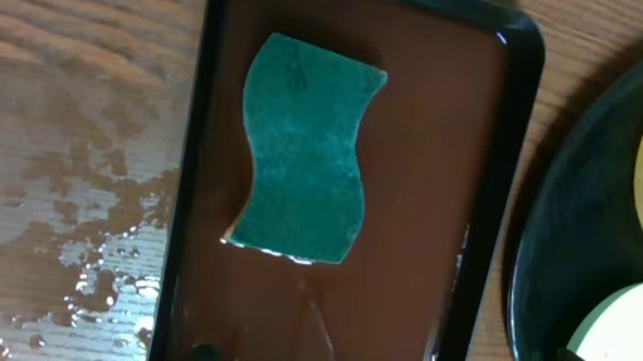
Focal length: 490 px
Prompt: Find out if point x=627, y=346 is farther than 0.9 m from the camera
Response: nope

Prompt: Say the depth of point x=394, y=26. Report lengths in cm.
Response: The depth is 29.4 cm.

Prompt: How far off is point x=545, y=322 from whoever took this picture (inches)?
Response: Its depth is about 13.5 in.

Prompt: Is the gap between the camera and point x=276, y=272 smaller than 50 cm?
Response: yep

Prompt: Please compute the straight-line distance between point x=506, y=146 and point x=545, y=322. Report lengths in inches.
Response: Around 5.7 in.

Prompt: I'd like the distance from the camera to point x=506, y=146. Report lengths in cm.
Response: About 30.1 cm from the camera.

